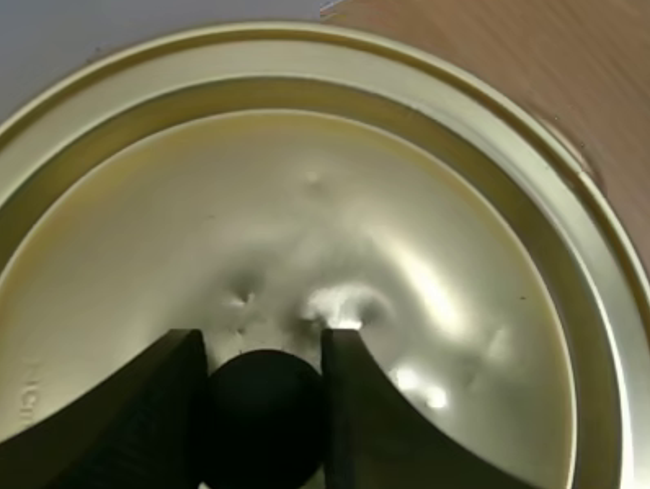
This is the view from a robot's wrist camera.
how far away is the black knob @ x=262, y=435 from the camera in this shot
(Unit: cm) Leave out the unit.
11.6
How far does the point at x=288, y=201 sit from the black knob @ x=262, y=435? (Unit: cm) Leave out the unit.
5.4
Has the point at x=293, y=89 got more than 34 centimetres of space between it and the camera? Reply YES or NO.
NO
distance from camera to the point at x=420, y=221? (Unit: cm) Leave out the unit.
14.8
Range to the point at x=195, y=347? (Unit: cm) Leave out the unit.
12.2
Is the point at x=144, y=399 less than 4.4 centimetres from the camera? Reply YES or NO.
NO
